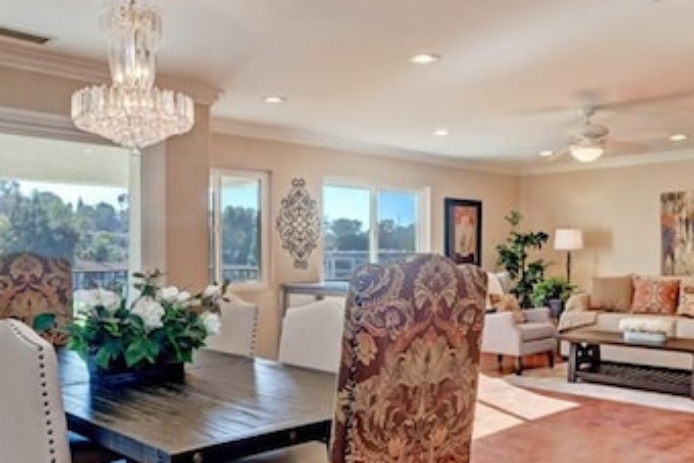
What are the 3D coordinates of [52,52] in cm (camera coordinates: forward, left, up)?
(403, 178, 107)

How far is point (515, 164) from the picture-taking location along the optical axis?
9.33 meters

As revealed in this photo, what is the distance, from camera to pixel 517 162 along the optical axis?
9144 millimetres

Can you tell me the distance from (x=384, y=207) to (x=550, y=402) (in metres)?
3.37

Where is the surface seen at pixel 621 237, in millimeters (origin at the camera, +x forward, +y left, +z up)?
(8832, -3462, -99)

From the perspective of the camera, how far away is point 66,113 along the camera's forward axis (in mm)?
4239

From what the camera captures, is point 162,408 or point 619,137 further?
point 619,137

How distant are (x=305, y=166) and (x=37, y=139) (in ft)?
10.5

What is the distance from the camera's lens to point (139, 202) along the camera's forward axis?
4.78 meters

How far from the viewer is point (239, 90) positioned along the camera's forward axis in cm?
512

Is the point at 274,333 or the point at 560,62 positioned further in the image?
the point at 274,333

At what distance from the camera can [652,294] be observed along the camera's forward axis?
760 centimetres

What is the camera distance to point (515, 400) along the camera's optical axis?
217 inches

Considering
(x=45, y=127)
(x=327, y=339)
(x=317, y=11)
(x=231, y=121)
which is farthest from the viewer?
(x=231, y=121)

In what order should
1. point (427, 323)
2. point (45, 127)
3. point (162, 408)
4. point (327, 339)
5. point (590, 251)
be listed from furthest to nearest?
1. point (590, 251)
2. point (45, 127)
3. point (327, 339)
4. point (162, 408)
5. point (427, 323)

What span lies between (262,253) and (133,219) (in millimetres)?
2036

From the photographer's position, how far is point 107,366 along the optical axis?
7.25 feet

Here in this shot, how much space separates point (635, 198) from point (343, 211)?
12.5ft

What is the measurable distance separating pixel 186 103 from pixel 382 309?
198 centimetres

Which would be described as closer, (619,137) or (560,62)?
(560,62)

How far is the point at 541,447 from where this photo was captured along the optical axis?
4169 millimetres

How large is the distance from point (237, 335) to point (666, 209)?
691cm

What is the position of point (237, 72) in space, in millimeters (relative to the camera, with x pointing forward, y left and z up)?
(4584, 743, 1061)
